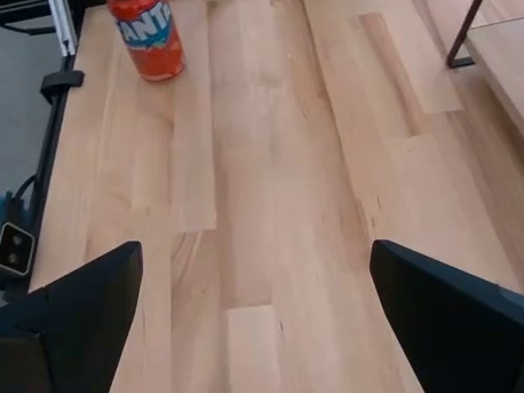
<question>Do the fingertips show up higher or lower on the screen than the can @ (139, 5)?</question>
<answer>Lower</answer>
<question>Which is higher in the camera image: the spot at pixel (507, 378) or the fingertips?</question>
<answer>The fingertips</answer>
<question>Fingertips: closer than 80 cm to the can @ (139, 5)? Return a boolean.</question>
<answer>True</answer>
